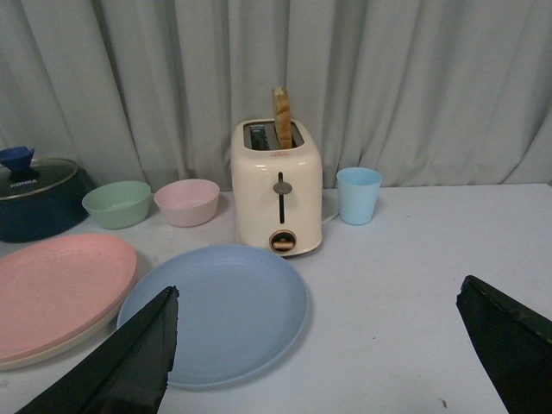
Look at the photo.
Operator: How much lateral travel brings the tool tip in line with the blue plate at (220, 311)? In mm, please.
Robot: Left by 80 mm
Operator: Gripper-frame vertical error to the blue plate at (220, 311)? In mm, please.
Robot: Down by 260 mm
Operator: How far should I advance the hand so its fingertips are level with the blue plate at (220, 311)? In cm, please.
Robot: 24 cm
